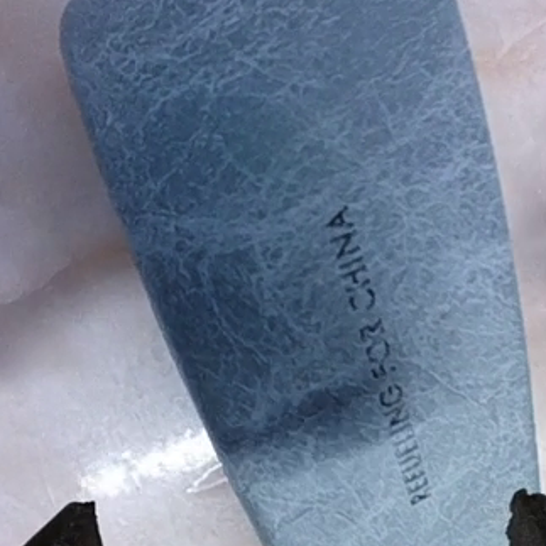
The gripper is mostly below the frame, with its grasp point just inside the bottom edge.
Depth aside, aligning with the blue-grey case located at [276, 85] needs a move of 0.5 cm left and 6.9 cm up.
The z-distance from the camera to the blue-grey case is 8.8 cm.
